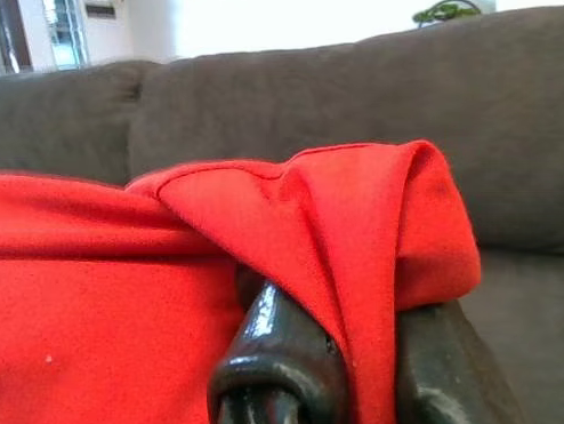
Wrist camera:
Query: Which is further into the scene, the spot at <530, 70> or the spot at <216, 225>?
[1] the spot at <216, 225>
[2] the spot at <530, 70>
Result: [2]
Query: Which is further into the scene, the spot at <2, 286> or the spot at <496, 37>?
[1] the spot at <2, 286>
[2] the spot at <496, 37>
Result: [2]
Query: Which is further into the scene, the spot at <41, 189> or the spot at <139, 382>?
[1] the spot at <139, 382>
[2] the spot at <41, 189>
Result: [2]
Query: Where along the depth axis is the spot at <163, 366>, counting from the camera?
[1] 43mm
[2] 87mm
Result: [2]
Query: Can you estimate how far the spot at <163, 366> is from the spot at <41, 189>?
[1] 107mm
[2] 52mm
[3] 222mm
[4] 25mm
Result: [2]
Query: The spot at <139, 382> is how far from the spot at <216, 225>?
[1] 34mm
[2] 19mm
Result: [1]
